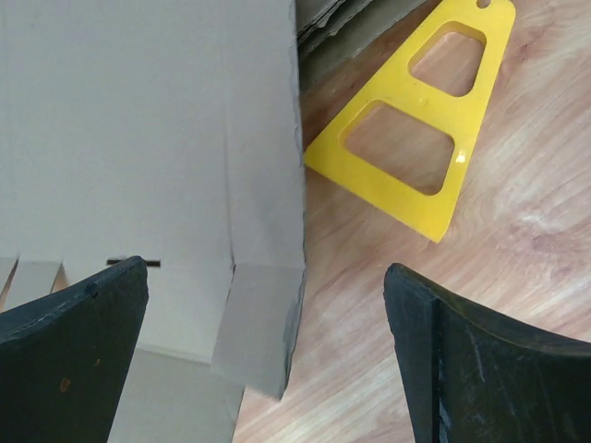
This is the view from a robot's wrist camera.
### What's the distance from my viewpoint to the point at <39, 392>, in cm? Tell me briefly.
Approximately 8.1 cm.

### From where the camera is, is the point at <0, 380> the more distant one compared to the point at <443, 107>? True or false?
false

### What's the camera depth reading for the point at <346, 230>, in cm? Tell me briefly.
About 25.6 cm.

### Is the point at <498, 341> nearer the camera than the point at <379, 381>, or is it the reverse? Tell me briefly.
The point at <498, 341>, it seems.

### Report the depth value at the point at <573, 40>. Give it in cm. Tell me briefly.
Maybe 20.6 cm.

